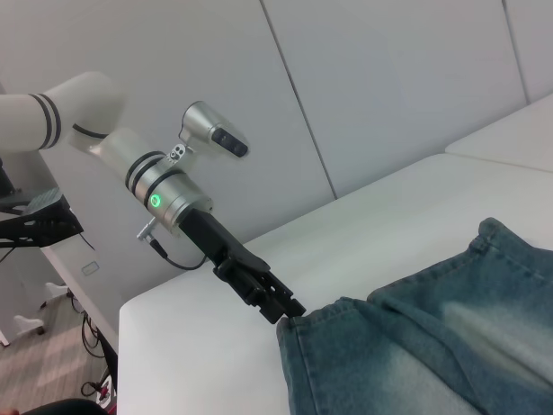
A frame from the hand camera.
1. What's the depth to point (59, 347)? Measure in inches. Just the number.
106.9
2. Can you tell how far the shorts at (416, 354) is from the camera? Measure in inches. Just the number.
18.1
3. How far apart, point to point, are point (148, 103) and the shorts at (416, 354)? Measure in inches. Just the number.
21.7
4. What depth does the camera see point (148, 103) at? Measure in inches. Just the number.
32.4
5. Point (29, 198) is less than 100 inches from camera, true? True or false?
True
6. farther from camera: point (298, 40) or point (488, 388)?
point (298, 40)
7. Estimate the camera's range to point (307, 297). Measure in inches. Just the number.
25.2
